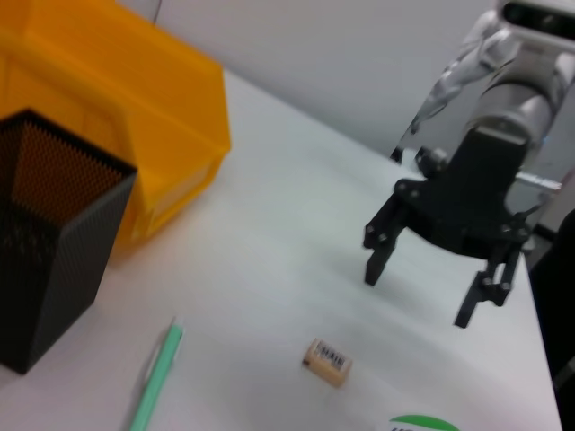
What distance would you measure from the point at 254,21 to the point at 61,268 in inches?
22.72

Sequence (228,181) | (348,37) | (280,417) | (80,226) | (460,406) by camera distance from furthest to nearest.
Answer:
(348,37) > (228,181) > (460,406) > (280,417) > (80,226)

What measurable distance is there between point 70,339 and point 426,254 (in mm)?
398

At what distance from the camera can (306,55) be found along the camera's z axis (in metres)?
0.77

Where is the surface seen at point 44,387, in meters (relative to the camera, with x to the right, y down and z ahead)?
(-0.131, 0.094, 0.305)

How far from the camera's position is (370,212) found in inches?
24.93

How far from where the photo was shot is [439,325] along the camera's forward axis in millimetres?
512

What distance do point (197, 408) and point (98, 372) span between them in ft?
0.20

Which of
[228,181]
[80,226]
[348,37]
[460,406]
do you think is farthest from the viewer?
[348,37]

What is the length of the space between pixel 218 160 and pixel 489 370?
301mm

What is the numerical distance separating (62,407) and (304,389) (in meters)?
0.16

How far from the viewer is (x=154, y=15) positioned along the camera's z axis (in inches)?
30.94

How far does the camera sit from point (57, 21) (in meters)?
0.47

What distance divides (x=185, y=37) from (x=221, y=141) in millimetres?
384

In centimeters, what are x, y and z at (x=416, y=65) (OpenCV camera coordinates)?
(18.5, -20.8, 75.4)

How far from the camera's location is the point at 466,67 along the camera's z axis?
1.83m

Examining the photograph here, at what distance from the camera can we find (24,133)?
12.39 inches

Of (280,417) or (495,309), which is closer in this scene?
(280,417)

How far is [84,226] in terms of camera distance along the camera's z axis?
0.28 metres

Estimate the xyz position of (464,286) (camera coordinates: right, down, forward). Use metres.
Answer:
(0.195, 0.074, 0.587)

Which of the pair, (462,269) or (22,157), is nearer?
(22,157)

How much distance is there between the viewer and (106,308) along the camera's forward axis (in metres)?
0.37

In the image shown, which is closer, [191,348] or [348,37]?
[191,348]
